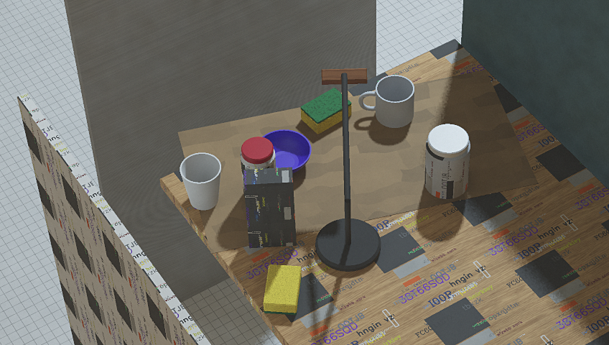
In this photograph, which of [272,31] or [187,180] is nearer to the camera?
[187,180]

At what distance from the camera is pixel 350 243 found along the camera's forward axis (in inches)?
128.70

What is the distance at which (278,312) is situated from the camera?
10.458 feet

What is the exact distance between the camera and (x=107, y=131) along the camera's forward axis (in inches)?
148.15

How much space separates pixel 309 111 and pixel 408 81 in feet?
0.723

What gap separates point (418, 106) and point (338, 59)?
0.547m

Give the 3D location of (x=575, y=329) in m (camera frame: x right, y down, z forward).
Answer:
(0.519, 0.300, 3.145)

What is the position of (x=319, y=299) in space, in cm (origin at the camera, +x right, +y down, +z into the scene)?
(3.0, 24.8, 321.3)

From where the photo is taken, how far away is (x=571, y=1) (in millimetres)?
3244

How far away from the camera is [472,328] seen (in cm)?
315.3

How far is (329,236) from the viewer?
3.294m

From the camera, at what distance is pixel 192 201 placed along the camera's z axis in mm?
3363

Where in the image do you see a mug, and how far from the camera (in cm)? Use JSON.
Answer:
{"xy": [392, 100], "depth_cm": 355.9}

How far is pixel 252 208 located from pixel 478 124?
0.586m

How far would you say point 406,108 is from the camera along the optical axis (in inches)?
136.87

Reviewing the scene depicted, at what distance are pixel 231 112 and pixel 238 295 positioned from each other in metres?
0.615

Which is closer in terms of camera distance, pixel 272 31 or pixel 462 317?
pixel 462 317

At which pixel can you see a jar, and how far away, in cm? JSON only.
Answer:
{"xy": [447, 162], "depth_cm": 328.1}
